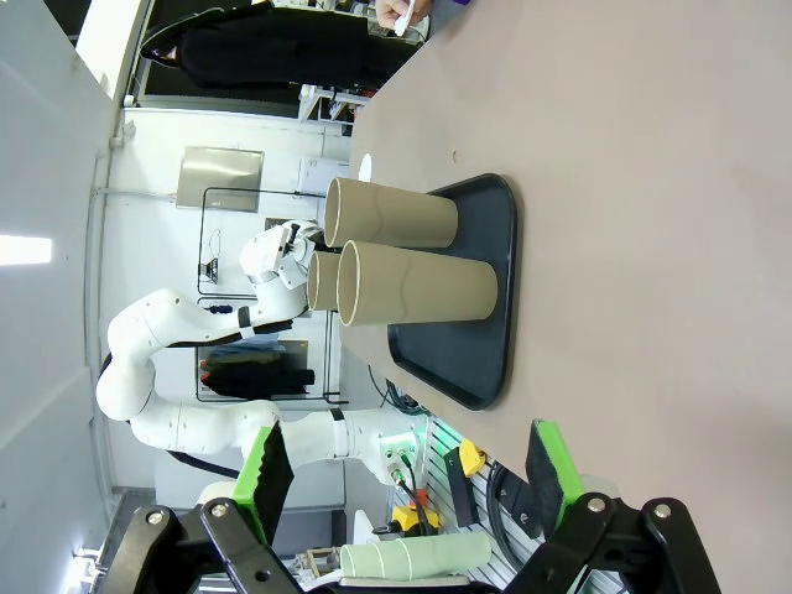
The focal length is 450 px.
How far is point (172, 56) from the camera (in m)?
2.028
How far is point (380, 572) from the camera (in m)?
0.615
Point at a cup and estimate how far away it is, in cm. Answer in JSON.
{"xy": [364, 210], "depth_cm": 50.3}
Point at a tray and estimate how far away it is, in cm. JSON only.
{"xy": [460, 358], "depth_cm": 54.5}
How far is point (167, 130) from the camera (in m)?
3.780
